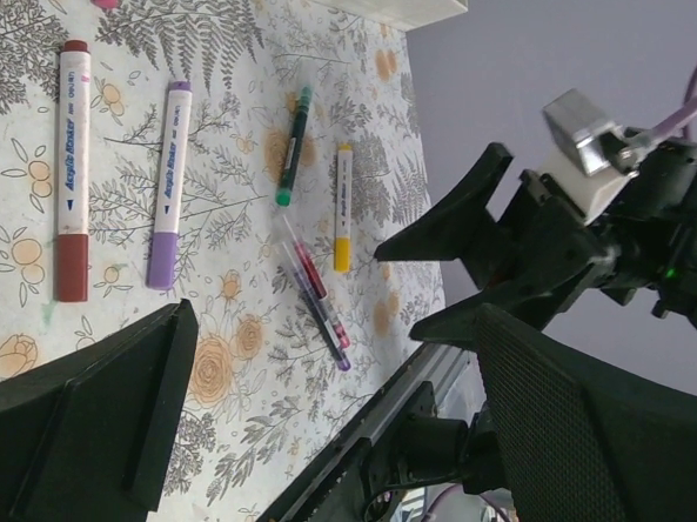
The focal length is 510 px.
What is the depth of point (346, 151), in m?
0.48
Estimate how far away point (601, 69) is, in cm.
67.3
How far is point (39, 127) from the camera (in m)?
0.22
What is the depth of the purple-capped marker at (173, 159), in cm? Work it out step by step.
True size: about 12.2 cm
Edge pixels: (159, 289), (182, 81)
Size in pixels = sqrt((182 - 159)^2 + (289 - 81)^2) = 209 px
Distance = focal length * true size / size in pixels = 510 * 12.2 / 209 = 29.8 cm
